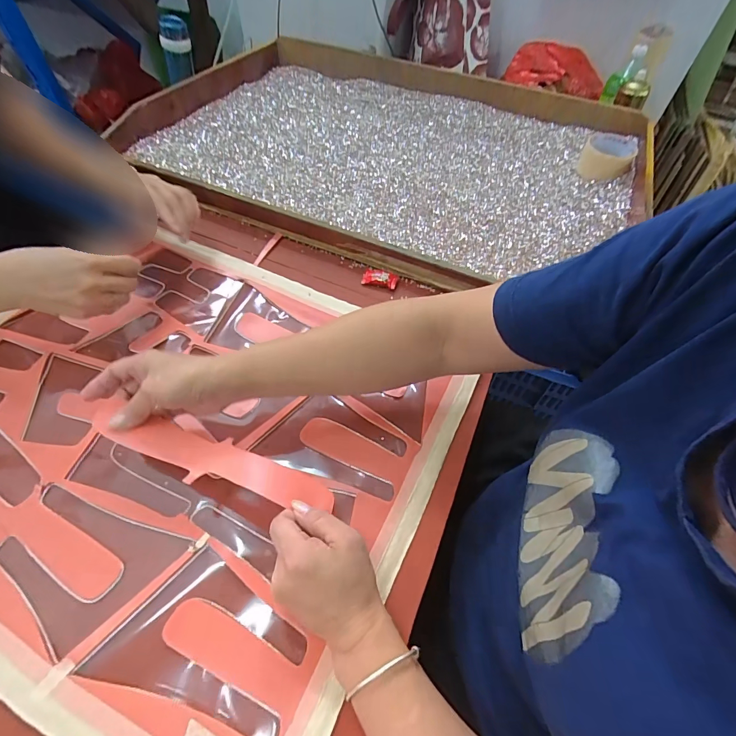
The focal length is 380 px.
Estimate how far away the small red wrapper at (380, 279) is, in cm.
55.3
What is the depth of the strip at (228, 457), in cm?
34.5
